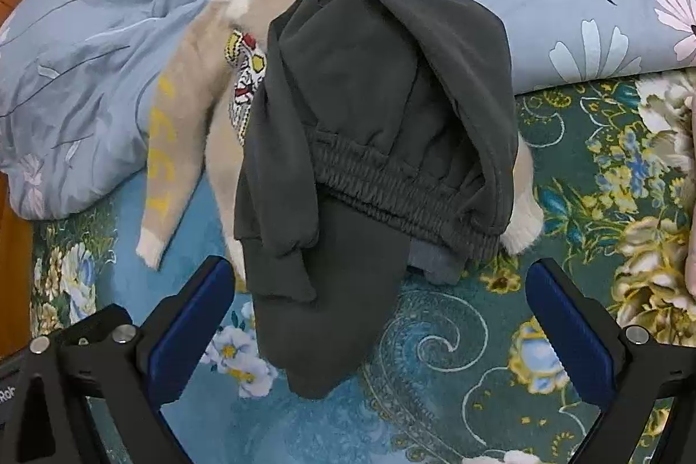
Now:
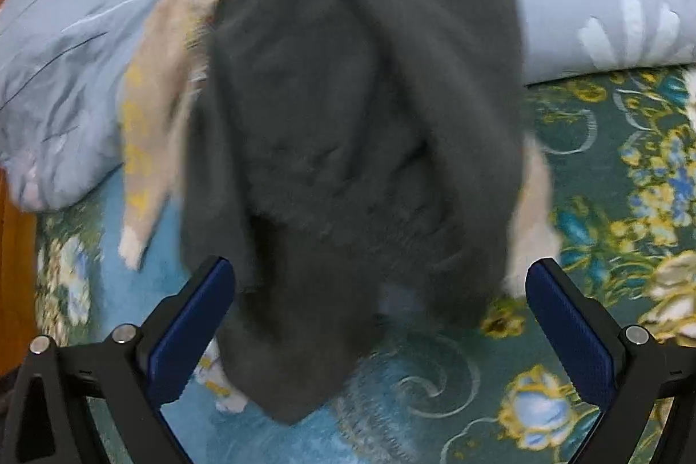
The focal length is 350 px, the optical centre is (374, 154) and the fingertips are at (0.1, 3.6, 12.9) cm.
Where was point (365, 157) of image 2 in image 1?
[403, 138]
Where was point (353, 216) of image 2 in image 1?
[393, 184]
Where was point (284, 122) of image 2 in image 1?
[341, 112]
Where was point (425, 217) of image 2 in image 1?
[446, 184]
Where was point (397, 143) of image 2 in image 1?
[427, 128]
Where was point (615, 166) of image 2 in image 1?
[582, 154]
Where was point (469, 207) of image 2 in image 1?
[487, 172]
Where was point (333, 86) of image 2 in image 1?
[381, 85]
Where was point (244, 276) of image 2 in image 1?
[309, 233]
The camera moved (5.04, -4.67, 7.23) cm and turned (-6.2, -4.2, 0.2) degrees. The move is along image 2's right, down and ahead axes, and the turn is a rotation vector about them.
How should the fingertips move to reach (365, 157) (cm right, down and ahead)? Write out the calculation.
In image 1: (403, 138)
Lens distortion: small
Without the rotation = (403, 138) rotated by (6.2, 4.2, -0.2) degrees = (429, 99)
Shift in x = 429 - 365 = 64 px
Pixels from centre = 429 - 374 = 55 px
Depth = (focal length × move right - pixels from centre × move ahead) / shift = (350 × 5.04 - 55 × 7.23) / 64 = (1764 - 397.65) / 64 = 1366.35 / 64 = 21.3 cm
Right of the camera = (x - centre x) × depth / focal length = (365 - 374) × 21.3 / 350 = -0.5 cm
Down from the camera = (y - centre y) × depth / focal length = (157 - 154) × 21.3 / 350 = 0.2 cm
Offset = (right, down, depth) - fingertips = (-0.5, 0.2, 21.3) - (0.1, 3.6, 12.9) = (-0.6, -3.4, 8.4) cm
Is that point where the fingertips would close? no
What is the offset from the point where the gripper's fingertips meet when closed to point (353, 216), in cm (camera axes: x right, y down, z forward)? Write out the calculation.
In image 1: (393, 184)
Lens distortion: small
Without the rotation = (393, 184) rotated by (6.2, 4.2, -0.2) degrees = (419, 146)
Shift in y = 146 - 216 = -70 px
Pixels from centre = 146 - 154 = -8 px
Depth = (focal length × move down - pixels from centre × move ahead) / shift = (350 × (-4.67) - (-8) × 7.23) / (-70) = (-1634.5 - (-57.84)) / (-70) = -1576.66 / (-70) = 22.5 cm
Right of the camera = (x - centre x) × depth / focal length = (353 - 374) × 22.5 / 350 = -1.4 cm
Down from the camera = (y - centre y) × depth / focal length = (216 - 154) × 22.5 / 350 = 4.0 cm
Offset = (right, down, depth) - fingertips = (-1.4, 4.0, 22.5) - (0.1, 3.6, 12.9) = (-1.5, 0.4, 9.6) cm
Is that point where the fingertips would close? no
